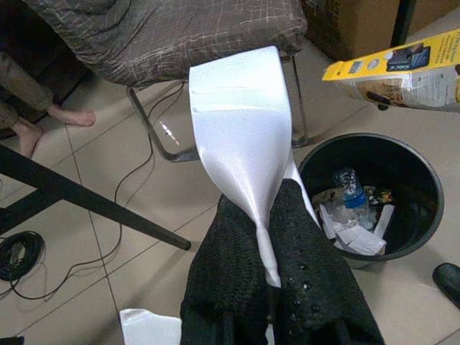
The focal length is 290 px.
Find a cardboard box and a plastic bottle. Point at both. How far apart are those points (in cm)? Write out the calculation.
Cardboard box: pixel (348, 29), depth ≈ 80.1 cm
Plastic bottle: pixel (346, 179), depth ≈ 63.0 cm
Difference in the image plane ≈ 41.8 cm
Depth difference = 80.1 - 63.0 = 17.1 cm
Distance = √(difference in the image plane² + depth difference²) = √(41.8² + 17.1²) = 45.2 cm
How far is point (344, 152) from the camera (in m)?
0.607
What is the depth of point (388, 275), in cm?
66.8
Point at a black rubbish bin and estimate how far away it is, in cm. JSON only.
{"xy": [405, 175], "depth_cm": 57.0}
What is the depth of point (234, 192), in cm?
7.2
